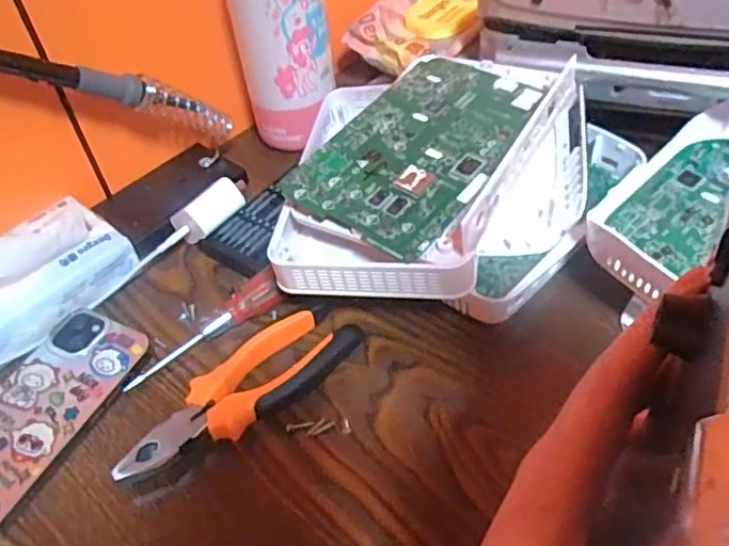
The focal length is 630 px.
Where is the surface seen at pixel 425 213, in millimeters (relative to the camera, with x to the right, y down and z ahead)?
(35, -34, 362)

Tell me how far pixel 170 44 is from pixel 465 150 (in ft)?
0.784

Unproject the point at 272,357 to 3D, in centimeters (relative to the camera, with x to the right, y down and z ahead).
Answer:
(-5.7, 5.2, 38.4)

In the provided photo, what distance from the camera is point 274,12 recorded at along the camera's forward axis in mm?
444

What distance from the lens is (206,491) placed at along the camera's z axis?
0.337 m

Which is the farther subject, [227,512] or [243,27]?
[243,27]

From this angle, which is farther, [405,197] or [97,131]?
[97,131]

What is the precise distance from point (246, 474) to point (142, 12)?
328mm

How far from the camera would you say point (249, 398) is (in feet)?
1.140

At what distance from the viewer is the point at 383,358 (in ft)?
1.257

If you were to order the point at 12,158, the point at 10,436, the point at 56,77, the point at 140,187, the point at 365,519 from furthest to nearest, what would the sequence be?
the point at 140,187, the point at 12,158, the point at 56,77, the point at 10,436, the point at 365,519

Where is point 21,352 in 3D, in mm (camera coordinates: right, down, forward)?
(-223, 52, 395)

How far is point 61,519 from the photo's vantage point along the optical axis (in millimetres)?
329

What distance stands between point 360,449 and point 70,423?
0.170 m

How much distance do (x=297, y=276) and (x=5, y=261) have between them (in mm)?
178

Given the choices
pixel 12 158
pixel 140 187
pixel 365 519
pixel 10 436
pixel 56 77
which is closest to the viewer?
pixel 365 519

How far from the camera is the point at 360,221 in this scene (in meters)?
0.362

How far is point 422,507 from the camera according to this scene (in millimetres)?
319

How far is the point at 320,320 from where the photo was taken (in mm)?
404

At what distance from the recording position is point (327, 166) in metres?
0.392

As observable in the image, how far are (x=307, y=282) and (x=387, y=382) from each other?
0.248 feet

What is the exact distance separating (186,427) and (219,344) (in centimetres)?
6.8

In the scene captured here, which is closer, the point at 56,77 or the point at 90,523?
the point at 90,523
